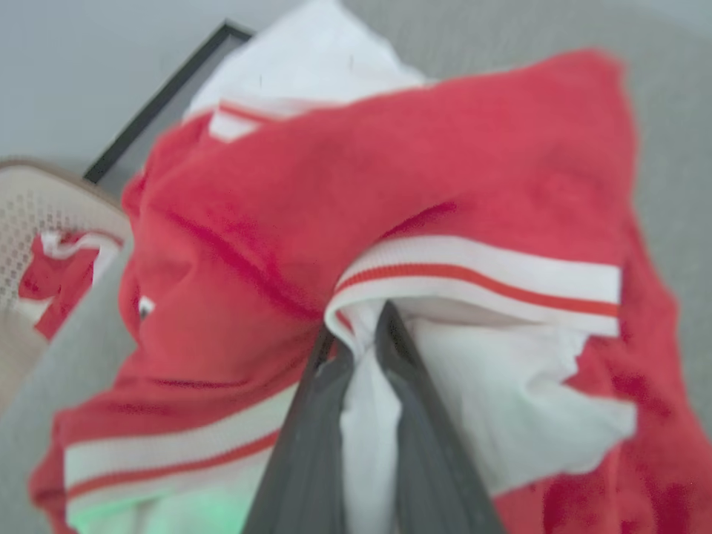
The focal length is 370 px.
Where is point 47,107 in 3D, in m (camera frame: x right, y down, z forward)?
(-0.382, -0.197, 0.441)

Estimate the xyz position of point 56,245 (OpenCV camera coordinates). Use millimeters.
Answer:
(-385, -28, 468)

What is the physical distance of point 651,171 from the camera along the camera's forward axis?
166mm

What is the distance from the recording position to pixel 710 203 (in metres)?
0.160

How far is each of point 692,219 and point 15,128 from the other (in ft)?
2.073

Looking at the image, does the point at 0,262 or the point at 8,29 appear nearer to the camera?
the point at 8,29

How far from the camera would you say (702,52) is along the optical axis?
198 millimetres

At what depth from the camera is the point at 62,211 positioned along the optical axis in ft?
1.508

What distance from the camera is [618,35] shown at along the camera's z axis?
0.667ft

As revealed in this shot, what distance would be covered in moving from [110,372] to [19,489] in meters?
0.055

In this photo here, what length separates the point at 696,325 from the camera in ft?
0.461

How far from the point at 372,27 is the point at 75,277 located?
47.6cm

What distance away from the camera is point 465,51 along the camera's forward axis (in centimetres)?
20.1

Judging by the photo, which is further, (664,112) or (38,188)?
(38,188)

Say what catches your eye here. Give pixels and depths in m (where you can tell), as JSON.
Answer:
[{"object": "garment", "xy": [411, 162]}, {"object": "small red-and-white cloth", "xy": [59, 274], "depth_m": 0.472}]

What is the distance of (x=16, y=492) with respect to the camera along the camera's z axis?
14.1 centimetres

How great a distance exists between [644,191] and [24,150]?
2.041 ft

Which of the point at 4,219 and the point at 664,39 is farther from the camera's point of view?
the point at 4,219
